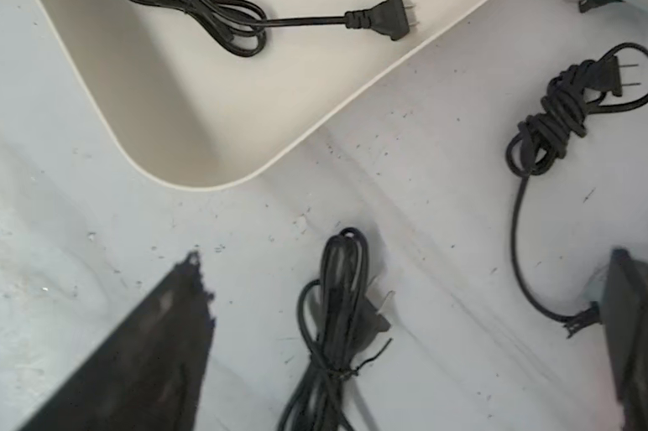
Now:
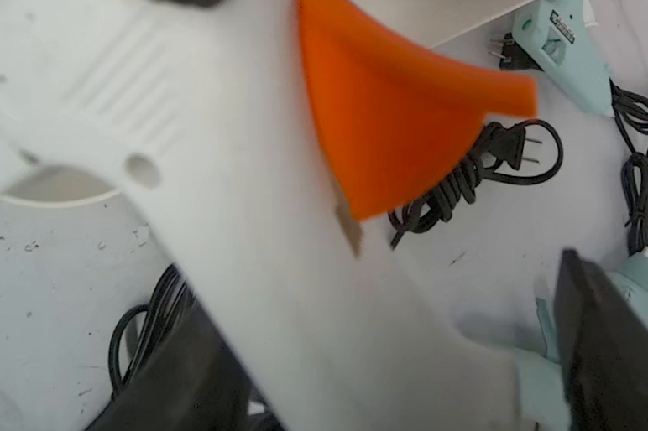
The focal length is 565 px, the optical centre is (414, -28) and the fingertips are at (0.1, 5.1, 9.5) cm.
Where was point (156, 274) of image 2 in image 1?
[319, 253]
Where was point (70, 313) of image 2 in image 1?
[260, 297]
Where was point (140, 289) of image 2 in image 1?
[309, 268]
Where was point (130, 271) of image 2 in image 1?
[298, 255]
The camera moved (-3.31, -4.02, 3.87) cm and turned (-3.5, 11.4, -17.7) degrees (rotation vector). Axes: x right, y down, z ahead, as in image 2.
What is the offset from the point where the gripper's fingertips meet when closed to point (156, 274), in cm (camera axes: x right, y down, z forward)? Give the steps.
Match in image 1: (319, 253)
Lens distortion: small
Corrected for the turn = (319, 253) rotated by (3.5, -11.4, 17.7) degrees = (122, 168)
Parallax in y = 168 - 274 = -106 px
Pixels from centre = 168 - (-28) = 196 px
Depth = (focal length * move down - pixels from centre * move ahead) / parallax = (565 * (-4.02) - 196 * 3.87) / (-106) = (-2271.3 - 758.52) / (-106) = -3029.82 / (-106) = 28.6 cm
Right of the camera ≈ -13.0 cm
Down from the camera ≈ 14.3 cm
Offset = (right, down, depth) - fingertips = (-13.0, 14.3, 28.6) - (0.1, 5.1, 9.5) = (-13.1, 9.2, 19.1) cm
If I closed now, would that point be between the fingertips? no
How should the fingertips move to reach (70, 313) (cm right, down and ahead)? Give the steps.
Match in image 1: (260, 297)
Lens distortion: small
Corrected for the turn = (260, 297) rotated by (3.5, -11.4, 17.7) degrees = (43, 198)
Parallax in y = 198 - 313 = -115 px
Pixels from centre = 198 - (-28) = 226 px
Depth = (focal length * move down - pixels from centre * move ahead) / parallax = (565 * (-4.02) - 226 * 3.87) / (-115) = (-2271.3 - 874.62) / (-115) = -3145.92 / (-115) = 27.4 cm
Right of the camera ≈ -16.8 cm
Down from the camera ≈ 15.5 cm
Offset = (right, down, depth) - fingertips = (-16.8, 15.5, 27.4) - (0.1, 5.1, 9.5) = (-16.9, 10.4, 17.9) cm
If I closed now, would that point be between the fingertips? no
